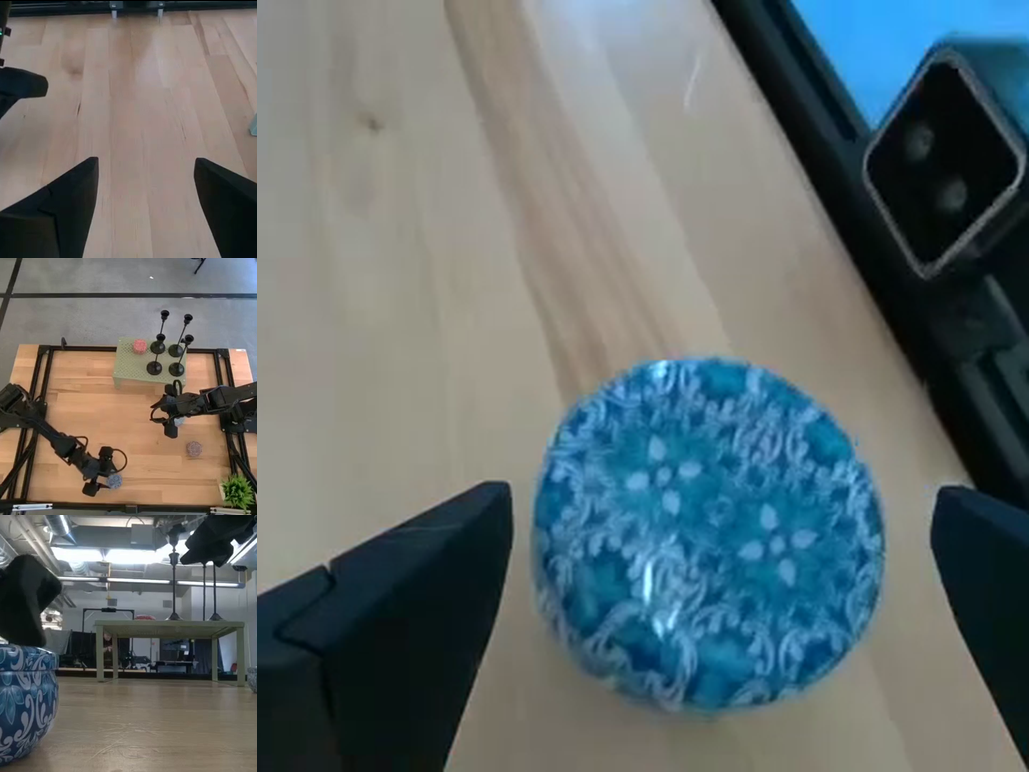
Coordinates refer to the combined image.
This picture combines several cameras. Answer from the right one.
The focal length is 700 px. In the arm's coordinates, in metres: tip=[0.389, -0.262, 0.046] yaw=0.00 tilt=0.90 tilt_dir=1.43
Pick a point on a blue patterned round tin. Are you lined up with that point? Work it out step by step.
Blue patterned round tin: at (710, 526)
Going straight down, the gripper lands at: (716, 519)
Offset right in the picture ~ -0.001 m
Offset up in the picture ~ -0.001 m
Picture right, in the arm's axes = (cos(yaw), sin(yaw)) = (cos(0.00), sin(0.00)) = (1.000, 0.000)
Picture up, in the arm's axes = (-sin(yaw), cos(yaw)) = (0.000, 1.000)
Move = offset right * picture right + offset up * picture up = -0.001 * (1.000, 0.000) + (-0.001) * (0.000, 1.000) = (-0.001, -0.001) m
Target = tip + move = (0.389, -0.262) + (-0.001, -0.001) = (0.388, -0.263) m
Distance to move = sqrt((-0.001)**2 + (-0.001)**2) = 0.001 m
Lined up (within 0.02 m)? 0.001 < 0.02, so yes
